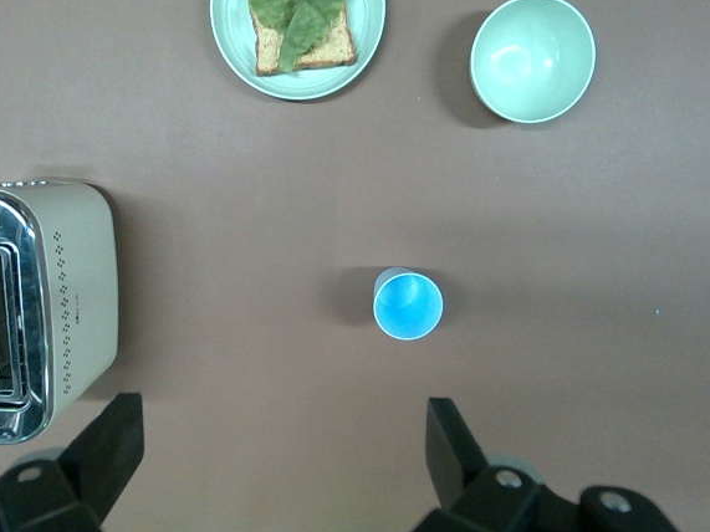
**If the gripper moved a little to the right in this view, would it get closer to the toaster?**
no

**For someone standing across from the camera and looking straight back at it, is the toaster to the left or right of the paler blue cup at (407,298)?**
right

